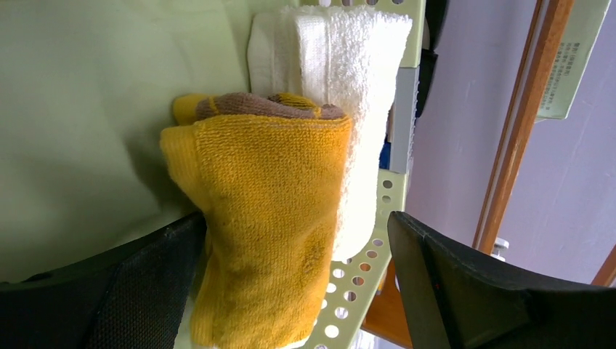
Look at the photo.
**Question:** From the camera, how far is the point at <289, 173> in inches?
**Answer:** About 5 inches

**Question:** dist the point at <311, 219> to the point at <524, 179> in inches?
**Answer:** About 16 inches

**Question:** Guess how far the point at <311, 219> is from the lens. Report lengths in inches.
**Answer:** About 5 inches

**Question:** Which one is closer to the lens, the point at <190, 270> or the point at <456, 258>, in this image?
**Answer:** The point at <456, 258>

